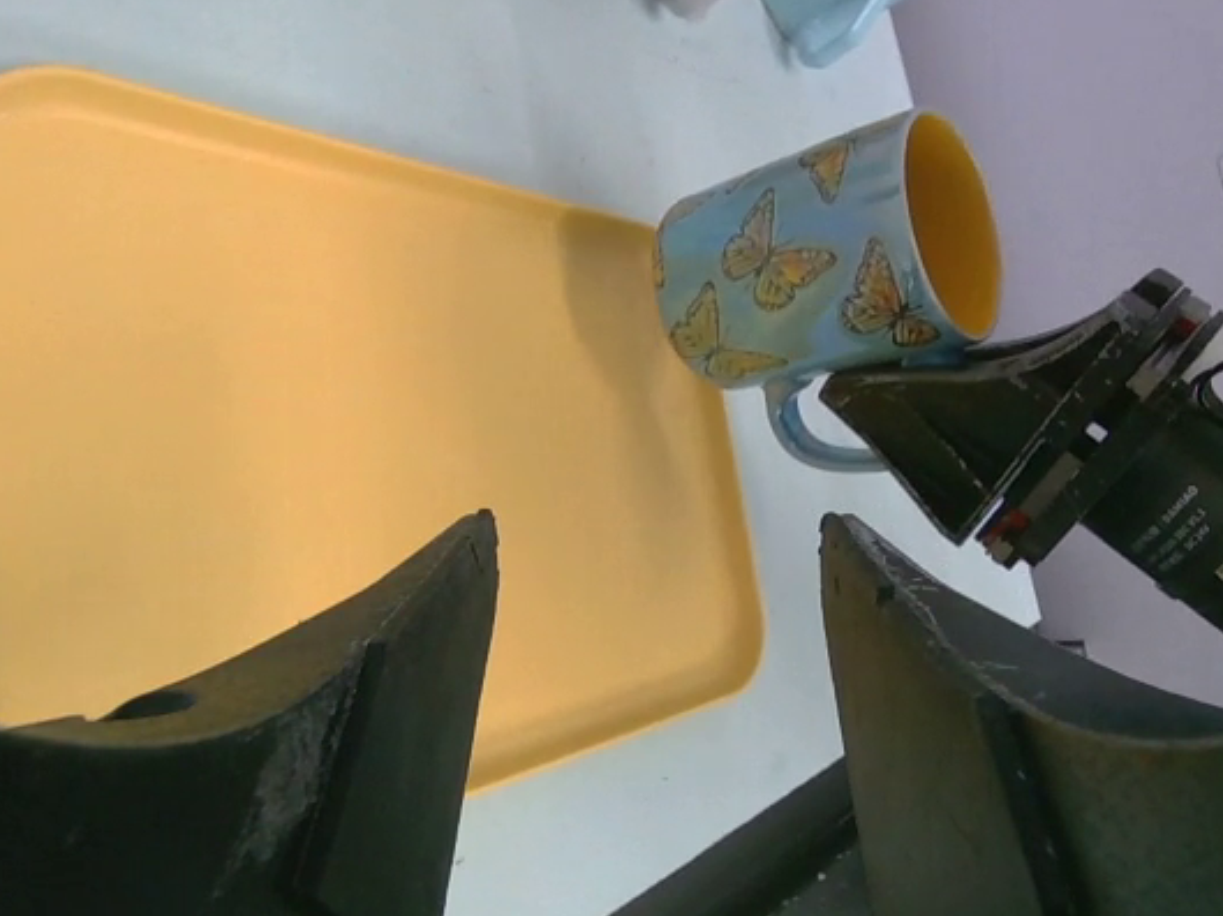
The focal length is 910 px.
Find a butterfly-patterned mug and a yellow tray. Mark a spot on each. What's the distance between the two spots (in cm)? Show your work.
Butterfly-patterned mug: pixel (840, 255), depth ≈ 30.5 cm
Yellow tray: pixel (255, 348), depth ≈ 27.6 cm
Offset in the image plane ≈ 18.8 cm
Depth offset = 30.5 − 27.6 = 2.9 cm
Total distance = √(offset in the image plane² + depth offset²) = √(18.8² + 2.9²) = 19.0 cm
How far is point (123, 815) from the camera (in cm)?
4.9
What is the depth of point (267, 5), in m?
0.310
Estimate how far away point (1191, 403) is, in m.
0.283
